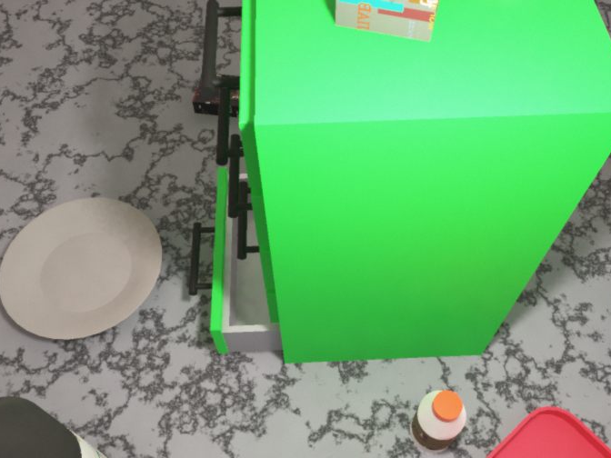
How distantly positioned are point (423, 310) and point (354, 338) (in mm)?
100

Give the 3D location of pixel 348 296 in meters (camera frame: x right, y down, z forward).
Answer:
(0.043, 0.068, 0.621)

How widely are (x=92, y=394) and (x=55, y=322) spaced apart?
0.111 meters

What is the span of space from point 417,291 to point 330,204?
7.24 inches

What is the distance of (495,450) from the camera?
2.295ft

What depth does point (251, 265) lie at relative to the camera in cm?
84.1

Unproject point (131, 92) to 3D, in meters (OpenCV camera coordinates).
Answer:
(-0.290, -0.228, 1.032)

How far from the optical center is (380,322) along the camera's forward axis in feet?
2.229

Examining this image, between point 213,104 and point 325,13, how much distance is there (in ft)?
1.802

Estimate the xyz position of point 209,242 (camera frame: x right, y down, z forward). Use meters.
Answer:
(-0.136, 0.019, 0.876)

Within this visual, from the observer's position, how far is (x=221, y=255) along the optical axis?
765 mm

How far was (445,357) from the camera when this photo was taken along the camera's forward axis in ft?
2.560

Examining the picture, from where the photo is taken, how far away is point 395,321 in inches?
26.72

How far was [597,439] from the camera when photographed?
0.704m

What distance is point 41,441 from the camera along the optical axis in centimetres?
49.8

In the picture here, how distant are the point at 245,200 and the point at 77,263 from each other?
0.917 feet

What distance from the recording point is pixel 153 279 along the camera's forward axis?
2.687 ft
